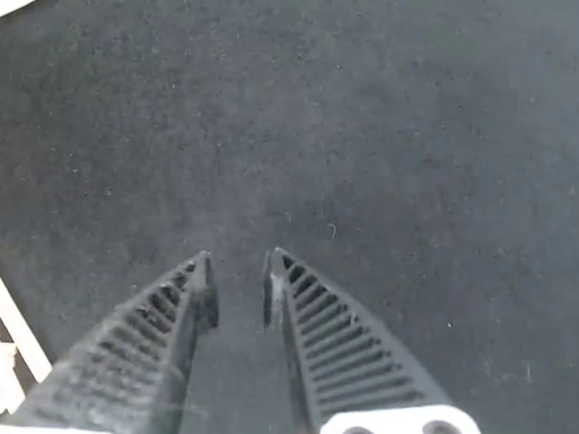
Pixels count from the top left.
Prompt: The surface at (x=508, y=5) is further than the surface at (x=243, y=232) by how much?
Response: 4.6 cm.

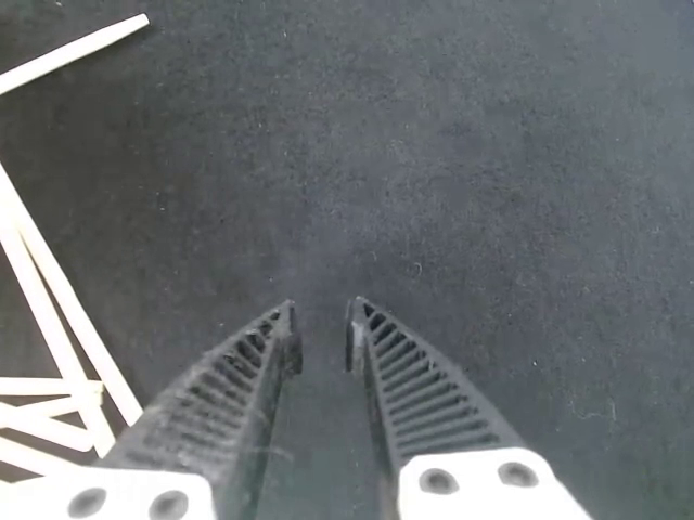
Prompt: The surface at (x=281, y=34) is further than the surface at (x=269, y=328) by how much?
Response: 8.5 cm.

